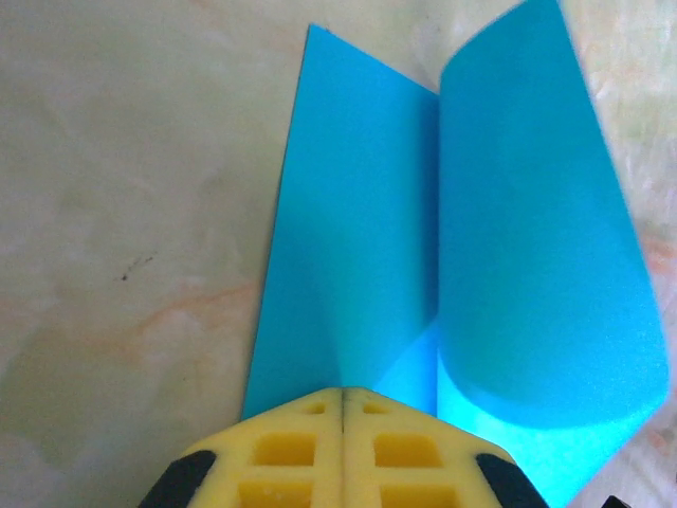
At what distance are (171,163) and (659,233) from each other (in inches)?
10.93

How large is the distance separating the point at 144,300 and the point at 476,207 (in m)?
0.062

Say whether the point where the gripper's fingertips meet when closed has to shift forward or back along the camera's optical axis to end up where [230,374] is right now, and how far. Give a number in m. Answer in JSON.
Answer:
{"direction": "back", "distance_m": 0.019}

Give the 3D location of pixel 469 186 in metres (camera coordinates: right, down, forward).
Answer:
(0.026, -0.013, 0.083)

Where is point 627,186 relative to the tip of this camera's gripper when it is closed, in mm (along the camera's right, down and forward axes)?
(134, -61, 97)

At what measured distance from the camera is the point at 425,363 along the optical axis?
10.6 cm

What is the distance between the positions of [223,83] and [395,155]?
0.130ft

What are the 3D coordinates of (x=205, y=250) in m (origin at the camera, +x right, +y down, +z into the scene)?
(-0.022, -0.001, 0.069)

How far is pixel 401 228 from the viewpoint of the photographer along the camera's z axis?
95mm

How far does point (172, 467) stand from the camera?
0.201ft

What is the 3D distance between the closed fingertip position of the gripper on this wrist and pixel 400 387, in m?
0.016

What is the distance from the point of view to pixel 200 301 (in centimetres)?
7.0

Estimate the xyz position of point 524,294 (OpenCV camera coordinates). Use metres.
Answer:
(0.034, 0.008, 0.077)

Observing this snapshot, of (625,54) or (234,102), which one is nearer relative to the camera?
(234,102)

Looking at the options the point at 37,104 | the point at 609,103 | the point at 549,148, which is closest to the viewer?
the point at 37,104

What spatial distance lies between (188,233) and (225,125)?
0.061 ft

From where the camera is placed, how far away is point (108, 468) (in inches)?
2.56

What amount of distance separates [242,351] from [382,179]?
1.78 inches

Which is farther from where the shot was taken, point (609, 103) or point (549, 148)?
point (609, 103)

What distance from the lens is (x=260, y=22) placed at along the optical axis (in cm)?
6.8

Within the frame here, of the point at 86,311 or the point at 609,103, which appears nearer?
the point at 86,311

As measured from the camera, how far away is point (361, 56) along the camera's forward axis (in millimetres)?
81

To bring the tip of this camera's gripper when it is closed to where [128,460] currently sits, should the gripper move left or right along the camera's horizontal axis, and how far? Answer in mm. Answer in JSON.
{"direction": "left", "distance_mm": 35}

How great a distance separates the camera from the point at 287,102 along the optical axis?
2.89 inches

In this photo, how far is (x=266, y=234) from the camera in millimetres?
75

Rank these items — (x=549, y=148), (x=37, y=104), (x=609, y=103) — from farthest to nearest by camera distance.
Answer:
1. (x=609, y=103)
2. (x=549, y=148)
3. (x=37, y=104)

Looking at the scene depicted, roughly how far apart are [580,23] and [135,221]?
0.493ft
